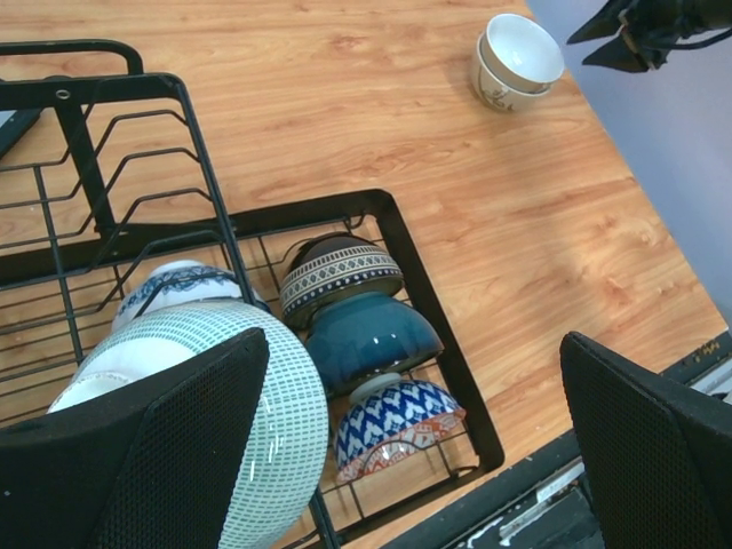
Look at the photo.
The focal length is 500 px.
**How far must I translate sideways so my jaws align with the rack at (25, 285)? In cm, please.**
Should be 31.9 centimetres to the left.

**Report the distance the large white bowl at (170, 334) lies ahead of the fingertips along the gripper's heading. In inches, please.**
Still 0.7 inches.

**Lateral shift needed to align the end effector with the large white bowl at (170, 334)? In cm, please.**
Best guess: 8.9 centimetres to the left.

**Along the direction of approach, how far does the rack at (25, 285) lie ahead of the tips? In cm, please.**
Close to 16.4 centimetres.

